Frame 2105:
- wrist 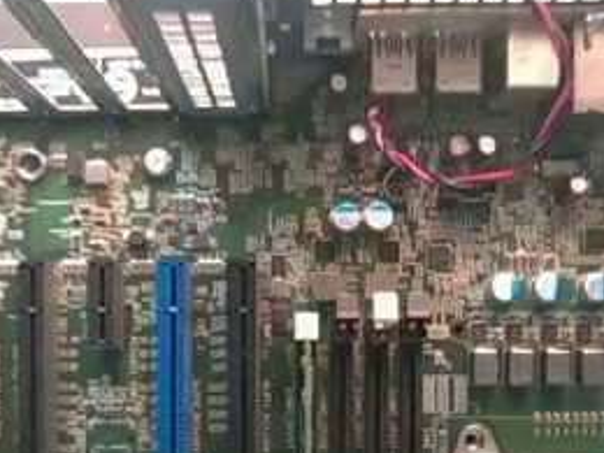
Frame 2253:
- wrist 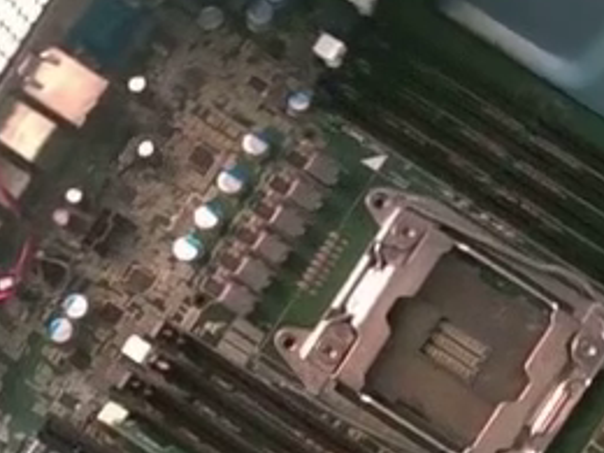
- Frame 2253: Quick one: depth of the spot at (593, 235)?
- about 30.7 centimetres
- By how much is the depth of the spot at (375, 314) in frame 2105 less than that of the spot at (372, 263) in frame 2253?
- 5.1 centimetres
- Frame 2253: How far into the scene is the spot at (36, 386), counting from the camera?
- about 30.4 centimetres
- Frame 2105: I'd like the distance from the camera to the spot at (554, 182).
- about 27.7 centimetres
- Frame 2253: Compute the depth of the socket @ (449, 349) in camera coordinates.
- about 30.4 centimetres
